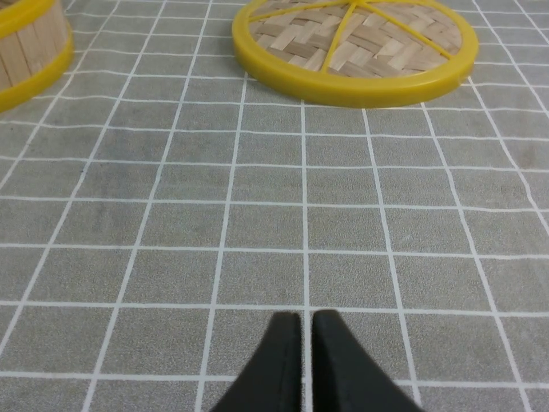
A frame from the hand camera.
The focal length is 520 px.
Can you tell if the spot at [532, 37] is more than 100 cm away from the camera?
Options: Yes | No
No
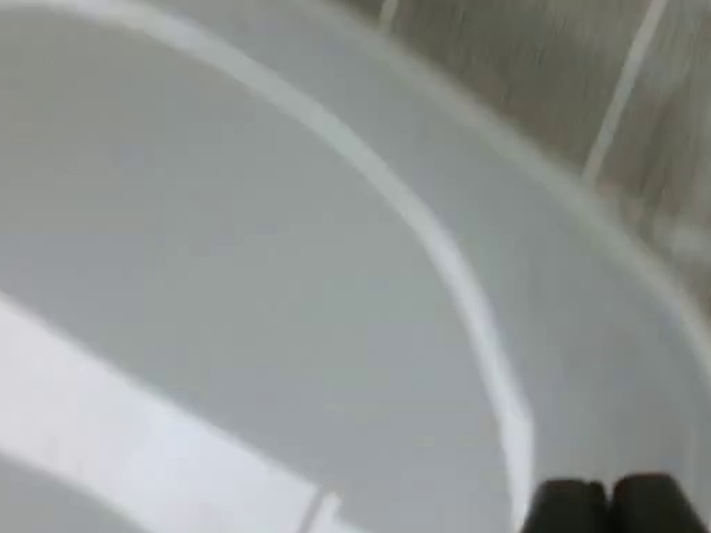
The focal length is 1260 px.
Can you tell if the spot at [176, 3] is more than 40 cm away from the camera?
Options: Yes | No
No
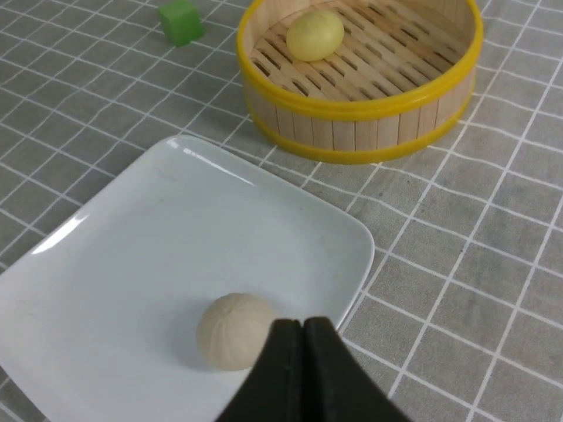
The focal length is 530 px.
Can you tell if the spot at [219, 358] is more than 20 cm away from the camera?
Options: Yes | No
Yes
